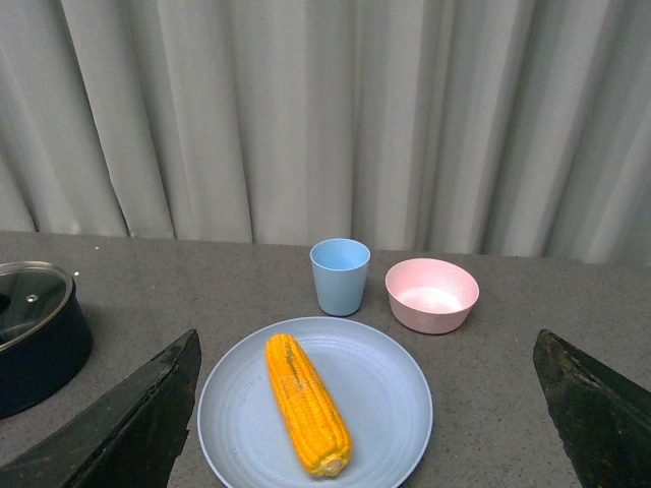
Needed: the hand-frame displacement taking the fingertips to the corn. (Unit: centimeters) Number only. Use signs: + is right and down and forward. -> -1.5, 23.0, 14.1
